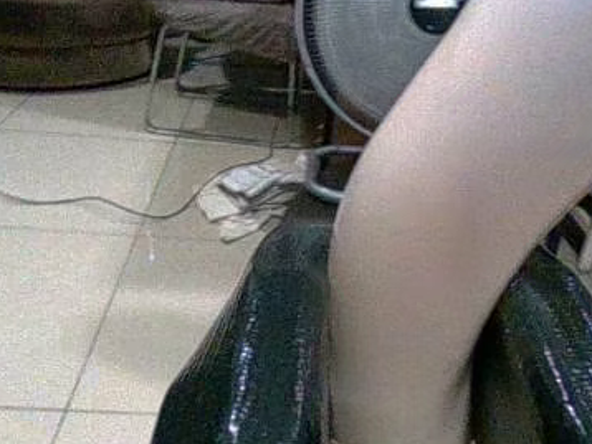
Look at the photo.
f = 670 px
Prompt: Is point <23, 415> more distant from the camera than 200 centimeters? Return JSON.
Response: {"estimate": false}

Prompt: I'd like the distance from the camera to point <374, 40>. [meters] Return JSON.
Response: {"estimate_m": 1.016}

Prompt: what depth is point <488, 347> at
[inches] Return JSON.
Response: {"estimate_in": 2.9}

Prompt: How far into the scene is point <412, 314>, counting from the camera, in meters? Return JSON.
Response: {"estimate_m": 0.071}

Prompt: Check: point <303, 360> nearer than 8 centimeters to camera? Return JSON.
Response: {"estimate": true}

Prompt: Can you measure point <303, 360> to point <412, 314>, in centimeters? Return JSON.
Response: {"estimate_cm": 1.4}

